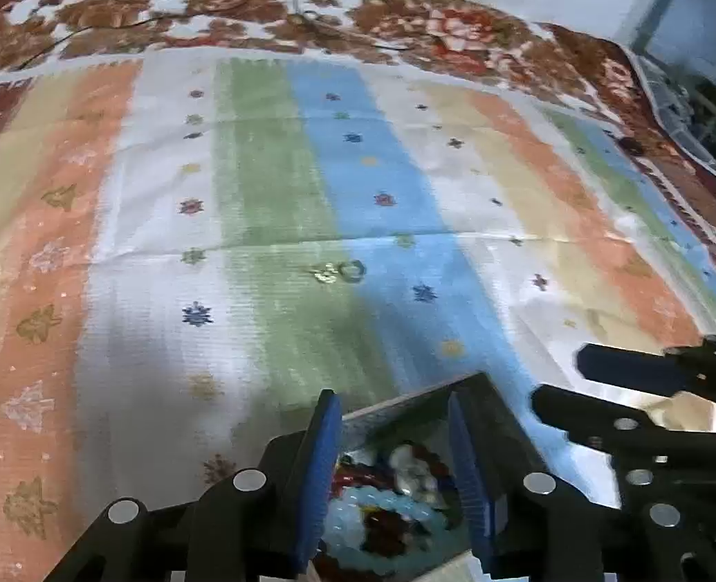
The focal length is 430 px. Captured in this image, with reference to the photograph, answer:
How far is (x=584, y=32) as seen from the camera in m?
1.066

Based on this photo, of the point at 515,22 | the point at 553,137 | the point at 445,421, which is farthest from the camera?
the point at 515,22

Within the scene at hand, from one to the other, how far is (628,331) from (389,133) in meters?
0.379

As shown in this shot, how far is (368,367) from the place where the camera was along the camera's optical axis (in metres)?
0.308

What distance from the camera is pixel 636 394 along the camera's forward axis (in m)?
0.337

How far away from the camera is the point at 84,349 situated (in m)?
0.252

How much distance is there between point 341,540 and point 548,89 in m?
1.052

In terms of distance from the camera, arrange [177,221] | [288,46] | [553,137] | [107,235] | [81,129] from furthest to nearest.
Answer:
[553,137] > [288,46] > [81,129] > [177,221] > [107,235]

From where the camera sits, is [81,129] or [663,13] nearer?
[81,129]

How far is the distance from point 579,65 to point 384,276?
106.8 centimetres

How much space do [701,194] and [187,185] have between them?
3.568 feet

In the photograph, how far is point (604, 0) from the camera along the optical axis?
972 millimetres

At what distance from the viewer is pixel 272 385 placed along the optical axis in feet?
0.917

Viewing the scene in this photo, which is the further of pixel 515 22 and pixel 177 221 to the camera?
pixel 515 22

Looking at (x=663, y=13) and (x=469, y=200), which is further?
(x=663, y=13)

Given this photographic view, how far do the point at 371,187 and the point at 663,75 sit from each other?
137.6 cm

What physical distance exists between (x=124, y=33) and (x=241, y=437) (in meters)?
0.713

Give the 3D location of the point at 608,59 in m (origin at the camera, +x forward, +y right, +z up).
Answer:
(0.977, 0.733, 0.706)

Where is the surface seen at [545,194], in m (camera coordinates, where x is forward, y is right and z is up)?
(0.530, 0.254, 0.133)

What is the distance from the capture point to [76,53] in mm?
500

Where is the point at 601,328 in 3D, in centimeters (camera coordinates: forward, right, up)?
(39.1, 25.3, -3.8)

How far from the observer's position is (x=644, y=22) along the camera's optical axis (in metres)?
1.027

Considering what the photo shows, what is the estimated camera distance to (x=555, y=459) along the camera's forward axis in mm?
278
